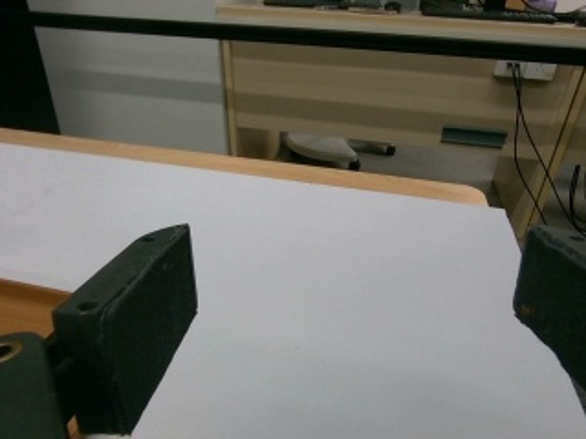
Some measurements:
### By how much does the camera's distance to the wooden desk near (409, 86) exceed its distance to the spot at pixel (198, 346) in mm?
1057mm

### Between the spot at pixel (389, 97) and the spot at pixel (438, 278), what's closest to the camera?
the spot at pixel (438, 278)

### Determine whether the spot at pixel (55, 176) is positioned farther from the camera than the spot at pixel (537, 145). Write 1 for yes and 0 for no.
0

